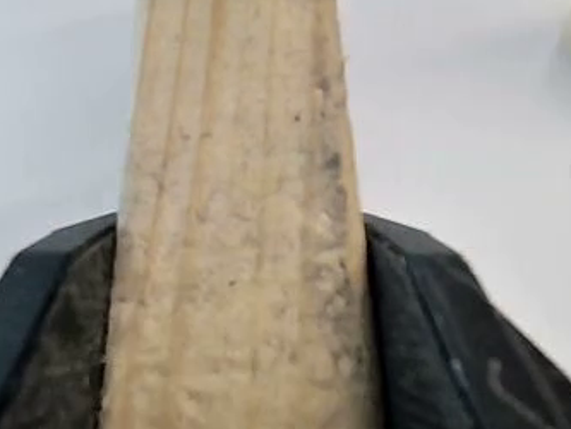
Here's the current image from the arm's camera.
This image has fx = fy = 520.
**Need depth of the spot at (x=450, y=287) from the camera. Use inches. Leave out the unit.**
2.8

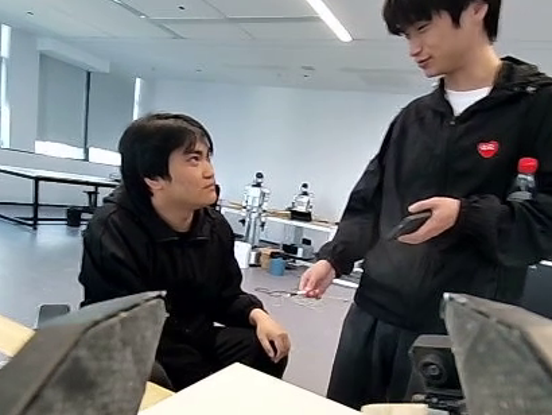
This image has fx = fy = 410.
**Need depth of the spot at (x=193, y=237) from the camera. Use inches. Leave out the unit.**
42.6

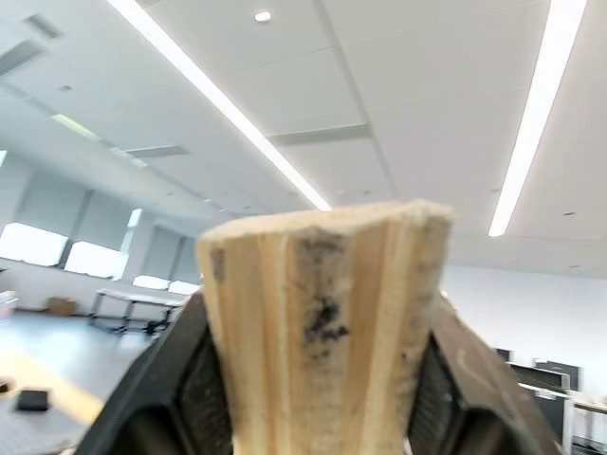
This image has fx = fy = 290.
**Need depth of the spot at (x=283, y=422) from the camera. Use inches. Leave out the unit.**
2.7

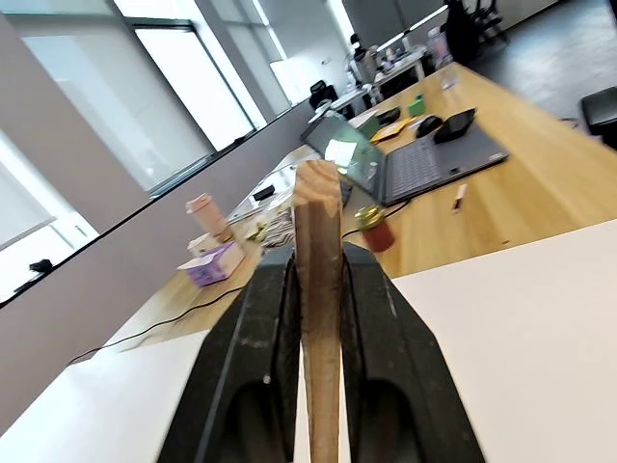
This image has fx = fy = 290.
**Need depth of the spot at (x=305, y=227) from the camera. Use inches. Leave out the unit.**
3.0

